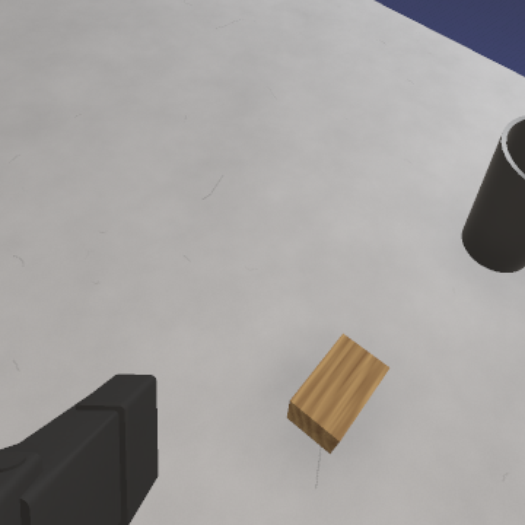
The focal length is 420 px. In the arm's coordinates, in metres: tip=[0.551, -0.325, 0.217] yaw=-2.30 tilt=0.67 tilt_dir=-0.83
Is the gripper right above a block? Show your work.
Block: pixel (336, 393)
Going straight down, the gripper lands at: (304, 485)
Gap right in the image ≈ 0.013 m
Gap up in the image ≈ 0.037 m
Image right, in the arm's axes = (cos(yaw), sin(yaw)) = (cos(-2.30), sin(-2.30)) = (-0.666, -0.746)
Image up, in the arm's axes = (-sin(yaw), cos(yaw)) = (0.746, -0.666)
Move = gap right × image right + gap up × image up = 0.013 × (-0.666, -0.746) + 0.037 × (0.746, -0.666) = (0.019, -0.034) m
New position = tip + move = (0.551, -0.325) + (0.019, -0.034) = (0.570, -0.359) m
Length of the move = √(0.019² + (-0.034)²) = 0.039 m
Lined up (within 0.02 m)? 0.039 ≥ 0.02, so no
